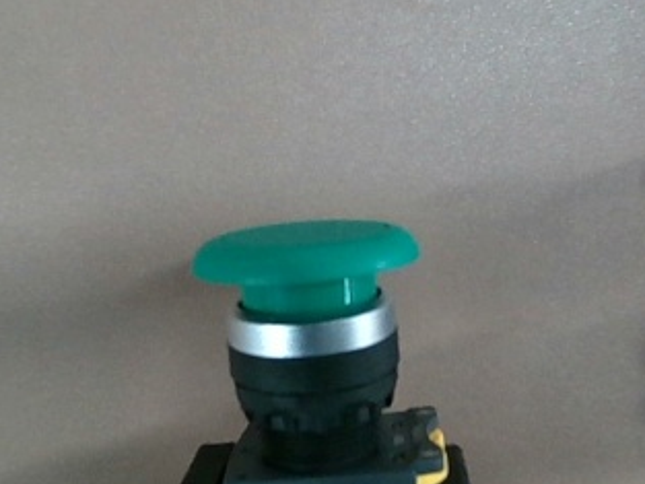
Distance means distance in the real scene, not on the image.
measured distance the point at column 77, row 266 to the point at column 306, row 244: 9.1 centimeters
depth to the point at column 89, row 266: 20.4 centimeters
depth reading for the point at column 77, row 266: 20.5 centimeters
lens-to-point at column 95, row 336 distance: 20.7 centimeters
